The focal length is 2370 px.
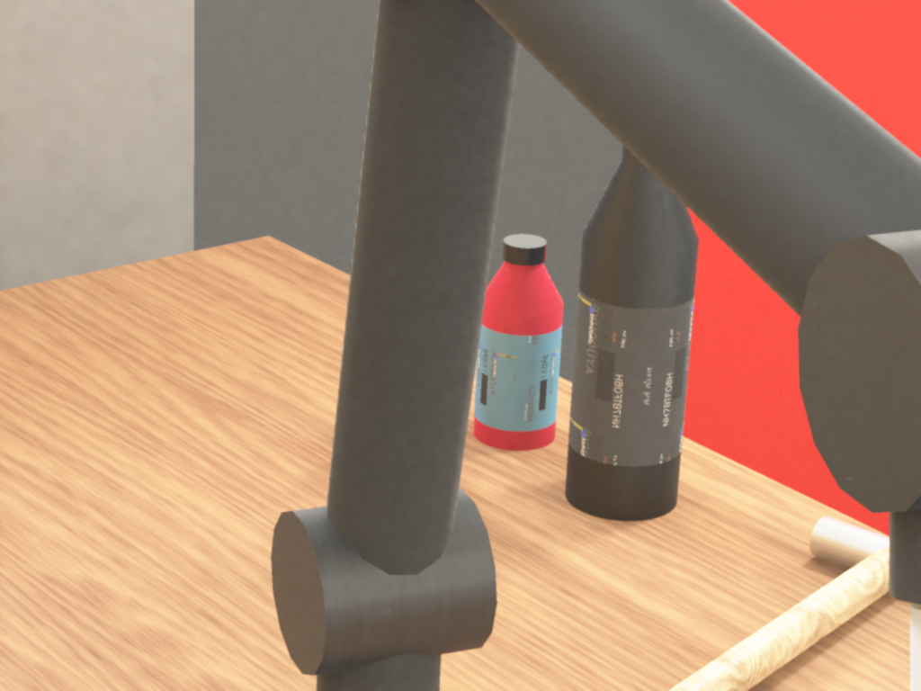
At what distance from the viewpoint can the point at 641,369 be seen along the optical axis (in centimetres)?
152.8

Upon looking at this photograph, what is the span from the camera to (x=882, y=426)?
0.678m

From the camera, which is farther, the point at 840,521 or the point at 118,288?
the point at 118,288

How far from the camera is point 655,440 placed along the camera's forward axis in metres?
1.550

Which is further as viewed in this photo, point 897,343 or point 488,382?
point 488,382

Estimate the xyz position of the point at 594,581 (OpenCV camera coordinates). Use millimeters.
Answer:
(84, 148, 1483)

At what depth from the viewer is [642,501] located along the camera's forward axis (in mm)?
1564

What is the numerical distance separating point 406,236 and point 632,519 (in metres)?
0.582

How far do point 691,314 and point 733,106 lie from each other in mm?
773

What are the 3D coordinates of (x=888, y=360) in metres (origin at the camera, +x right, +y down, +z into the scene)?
(0.121, 0.004, 0.672)

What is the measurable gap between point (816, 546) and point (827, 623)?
4.47 inches

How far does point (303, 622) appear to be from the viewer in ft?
3.730

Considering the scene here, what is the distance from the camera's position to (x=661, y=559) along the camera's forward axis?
1.517 metres

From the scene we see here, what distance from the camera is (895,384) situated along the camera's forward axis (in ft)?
2.197

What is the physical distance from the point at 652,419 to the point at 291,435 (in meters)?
0.279

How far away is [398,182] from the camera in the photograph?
101.4cm

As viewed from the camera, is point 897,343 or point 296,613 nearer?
point 897,343

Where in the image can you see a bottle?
(631, 349)
